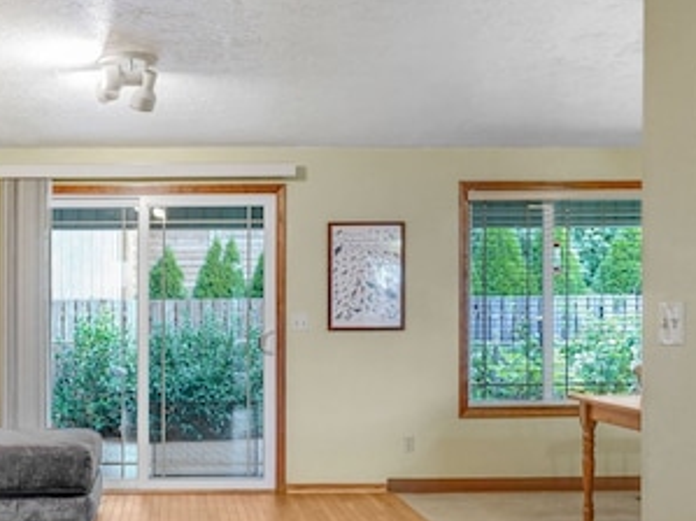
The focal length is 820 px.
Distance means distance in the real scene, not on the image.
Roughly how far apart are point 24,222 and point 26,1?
2.67 m

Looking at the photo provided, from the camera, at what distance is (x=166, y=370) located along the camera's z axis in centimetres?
562

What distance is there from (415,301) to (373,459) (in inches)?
45.2

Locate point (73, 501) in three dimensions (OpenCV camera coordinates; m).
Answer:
(-1.46, 1.29, 4.17)

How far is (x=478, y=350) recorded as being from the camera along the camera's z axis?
20.0 feet

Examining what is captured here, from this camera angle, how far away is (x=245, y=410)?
18.8 ft

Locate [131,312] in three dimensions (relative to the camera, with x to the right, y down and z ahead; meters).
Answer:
(-1.51, 0.36, 5.59)

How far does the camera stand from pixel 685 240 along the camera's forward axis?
7.80ft

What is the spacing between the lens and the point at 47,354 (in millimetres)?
5322

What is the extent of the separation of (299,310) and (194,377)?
87cm

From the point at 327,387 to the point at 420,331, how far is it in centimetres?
77

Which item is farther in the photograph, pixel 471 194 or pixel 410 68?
pixel 471 194

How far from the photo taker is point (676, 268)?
241cm

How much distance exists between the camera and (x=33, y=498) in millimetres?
4120

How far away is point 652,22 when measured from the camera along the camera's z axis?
8.45ft

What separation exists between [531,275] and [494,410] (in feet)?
3.27

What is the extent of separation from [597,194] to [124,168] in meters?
3.33

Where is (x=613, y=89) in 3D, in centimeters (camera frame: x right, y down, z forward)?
(133, -87, 473)

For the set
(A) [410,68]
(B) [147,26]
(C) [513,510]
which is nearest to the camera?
(B) [147,26]

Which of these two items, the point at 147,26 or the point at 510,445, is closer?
the point at 147,26

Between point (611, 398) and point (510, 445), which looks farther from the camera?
point (510, 445)

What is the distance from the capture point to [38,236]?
5.37 metres

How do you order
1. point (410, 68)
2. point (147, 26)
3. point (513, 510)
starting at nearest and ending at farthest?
1. point (147, 26)
2. point (410, 68)
3. point (513, 510)
